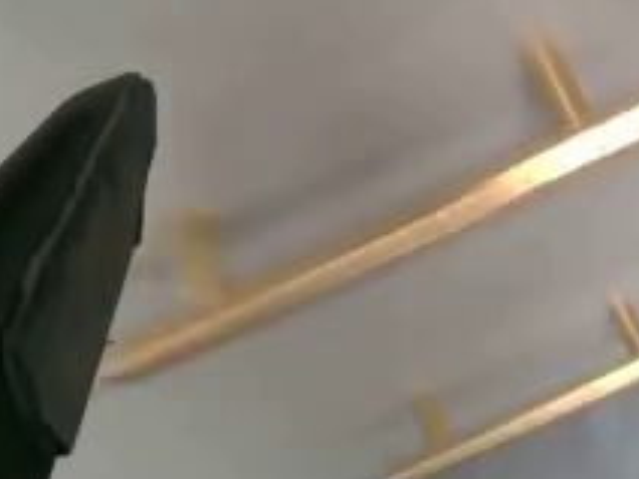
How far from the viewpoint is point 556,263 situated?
1.249ft

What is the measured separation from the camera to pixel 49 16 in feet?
0.58

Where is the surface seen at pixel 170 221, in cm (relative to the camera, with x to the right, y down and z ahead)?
(-3.7, -0.5, 25.7)

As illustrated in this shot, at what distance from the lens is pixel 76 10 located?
0.18 metres

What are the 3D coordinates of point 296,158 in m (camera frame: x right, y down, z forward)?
(-0.005, -0.021, 0.247)

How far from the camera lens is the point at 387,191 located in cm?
27.8

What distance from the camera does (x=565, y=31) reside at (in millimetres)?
232

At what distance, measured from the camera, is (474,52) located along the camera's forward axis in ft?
0.75

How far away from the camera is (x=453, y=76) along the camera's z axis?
0.770ft

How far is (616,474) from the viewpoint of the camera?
64.7cm

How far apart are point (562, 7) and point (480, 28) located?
2.1cm

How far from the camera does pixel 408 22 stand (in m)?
0.21

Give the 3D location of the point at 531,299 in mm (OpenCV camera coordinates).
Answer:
(90, 26, 412)
